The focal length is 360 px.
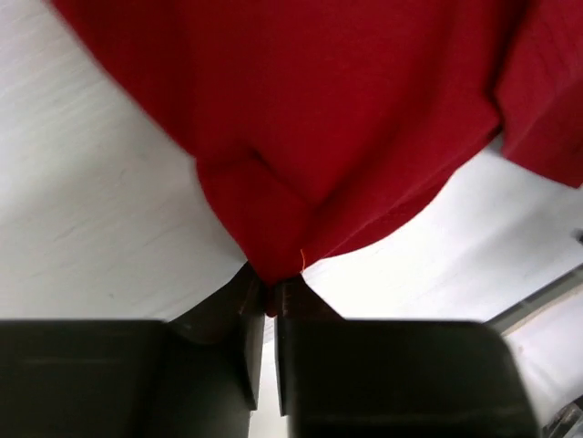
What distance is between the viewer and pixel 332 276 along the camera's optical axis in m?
0.176

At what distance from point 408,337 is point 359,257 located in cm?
14.4

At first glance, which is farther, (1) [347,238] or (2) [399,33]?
(1) [347,238]

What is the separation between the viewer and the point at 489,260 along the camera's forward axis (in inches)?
9.08

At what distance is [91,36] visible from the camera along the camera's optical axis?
83 mm

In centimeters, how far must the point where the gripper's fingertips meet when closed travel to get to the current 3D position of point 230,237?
2.2

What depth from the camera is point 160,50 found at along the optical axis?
0.299 feet

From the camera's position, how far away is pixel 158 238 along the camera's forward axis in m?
0.126

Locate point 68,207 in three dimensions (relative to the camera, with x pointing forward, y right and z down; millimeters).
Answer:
(108, -66, -5)

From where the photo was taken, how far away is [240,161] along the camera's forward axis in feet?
0.395

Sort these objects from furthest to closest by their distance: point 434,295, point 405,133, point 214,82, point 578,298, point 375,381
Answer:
point 578,298 → point 434,295 → point 405,133 → point 214,82 → point 375,381

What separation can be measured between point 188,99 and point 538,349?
0.419 metres

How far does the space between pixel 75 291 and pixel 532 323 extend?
0.356 meters

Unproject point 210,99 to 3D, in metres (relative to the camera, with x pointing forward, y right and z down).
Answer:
(0.104, -0.022, -0.036)

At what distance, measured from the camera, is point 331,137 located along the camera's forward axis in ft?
0.417

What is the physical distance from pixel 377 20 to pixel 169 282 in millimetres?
116

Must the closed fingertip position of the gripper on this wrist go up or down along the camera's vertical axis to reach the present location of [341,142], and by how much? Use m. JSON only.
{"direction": "up", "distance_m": 0.046}

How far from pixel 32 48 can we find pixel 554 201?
264 millimetres

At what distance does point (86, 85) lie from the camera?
91 millimetres

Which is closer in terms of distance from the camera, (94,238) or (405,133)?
(94,238)

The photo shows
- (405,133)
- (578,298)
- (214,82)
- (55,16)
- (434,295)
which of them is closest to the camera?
(55,16)

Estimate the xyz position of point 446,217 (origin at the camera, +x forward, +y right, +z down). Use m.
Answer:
(0.185, 0.084, -0.003)

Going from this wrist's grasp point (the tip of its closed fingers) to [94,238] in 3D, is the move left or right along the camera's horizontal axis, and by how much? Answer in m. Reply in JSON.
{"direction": "left", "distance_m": 0.057}

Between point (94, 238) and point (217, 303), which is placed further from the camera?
point (94, 238)

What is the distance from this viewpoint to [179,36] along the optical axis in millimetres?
91

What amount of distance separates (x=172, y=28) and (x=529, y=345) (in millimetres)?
405

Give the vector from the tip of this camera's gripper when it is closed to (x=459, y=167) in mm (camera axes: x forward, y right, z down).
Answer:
(12, 85, -42)
